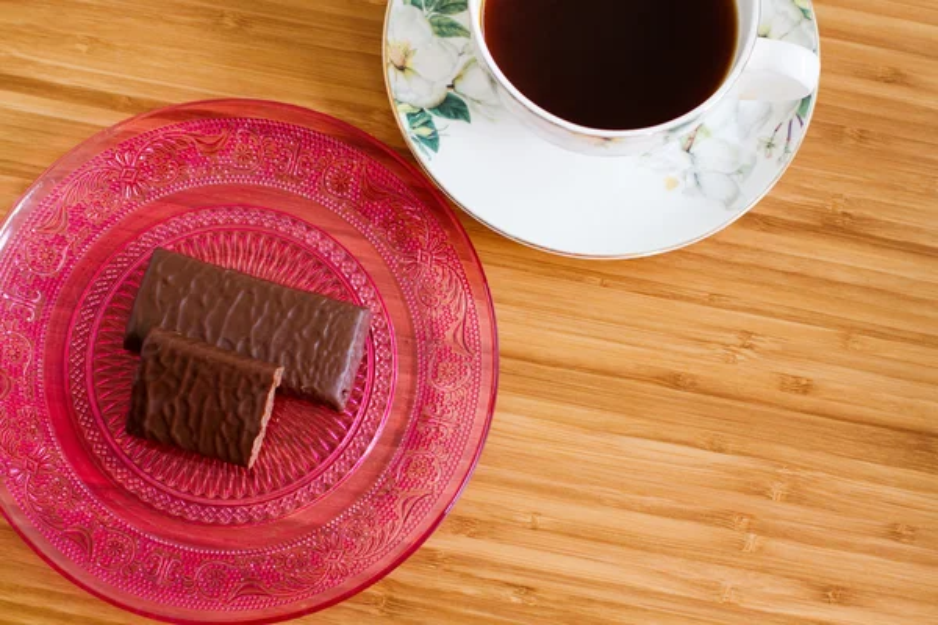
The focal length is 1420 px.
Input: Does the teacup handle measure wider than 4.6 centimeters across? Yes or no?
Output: No
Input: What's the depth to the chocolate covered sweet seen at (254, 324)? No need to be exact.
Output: 47 centimeters
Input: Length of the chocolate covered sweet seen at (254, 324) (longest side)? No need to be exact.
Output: 8 centimeters
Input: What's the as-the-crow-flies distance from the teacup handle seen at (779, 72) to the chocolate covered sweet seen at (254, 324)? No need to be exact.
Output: 19 centimeters
